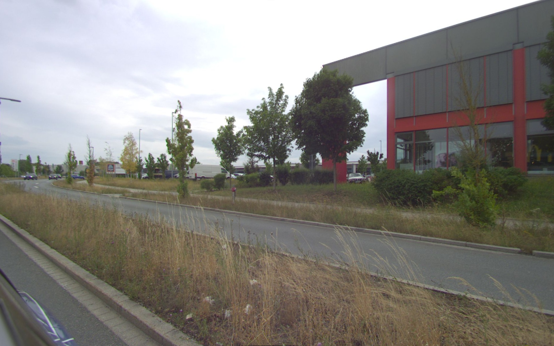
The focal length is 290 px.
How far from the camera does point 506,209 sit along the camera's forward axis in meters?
7.66

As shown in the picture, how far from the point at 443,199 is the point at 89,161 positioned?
31.6 m

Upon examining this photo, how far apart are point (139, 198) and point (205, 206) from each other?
7302 millimetres

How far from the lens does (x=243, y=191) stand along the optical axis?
77.3 feet

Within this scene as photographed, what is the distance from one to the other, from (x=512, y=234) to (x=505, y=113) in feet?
47.3

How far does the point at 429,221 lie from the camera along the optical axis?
9564 mm

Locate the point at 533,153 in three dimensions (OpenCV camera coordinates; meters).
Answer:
(16.42, -1.11, 18.14)

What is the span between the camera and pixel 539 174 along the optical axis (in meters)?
17.4

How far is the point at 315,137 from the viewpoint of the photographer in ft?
61.2

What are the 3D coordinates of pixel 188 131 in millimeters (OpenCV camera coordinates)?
(-5249, -2464, 18014)

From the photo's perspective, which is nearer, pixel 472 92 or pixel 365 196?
pixel 472 92

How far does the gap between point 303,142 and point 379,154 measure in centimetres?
1525

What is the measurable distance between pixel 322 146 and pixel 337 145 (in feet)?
3.28

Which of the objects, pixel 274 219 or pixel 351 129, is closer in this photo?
pixel 274 219

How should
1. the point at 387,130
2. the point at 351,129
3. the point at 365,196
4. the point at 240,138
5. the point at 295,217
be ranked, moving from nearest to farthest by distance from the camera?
1. the point at 295,217
2. the point at 365,196
3. the point at 351,129
4. the point at 387,130
5. the point at 240,138

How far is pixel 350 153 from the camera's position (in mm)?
17889

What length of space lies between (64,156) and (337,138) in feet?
119

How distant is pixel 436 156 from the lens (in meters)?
23.3

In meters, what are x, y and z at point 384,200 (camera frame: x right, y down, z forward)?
(6.23, 1.55, 16.00)

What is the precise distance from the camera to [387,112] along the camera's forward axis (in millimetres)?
23695

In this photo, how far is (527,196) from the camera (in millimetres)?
13269

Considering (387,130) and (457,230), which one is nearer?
(457,230)

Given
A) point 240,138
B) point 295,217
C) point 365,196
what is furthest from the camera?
point 240,138
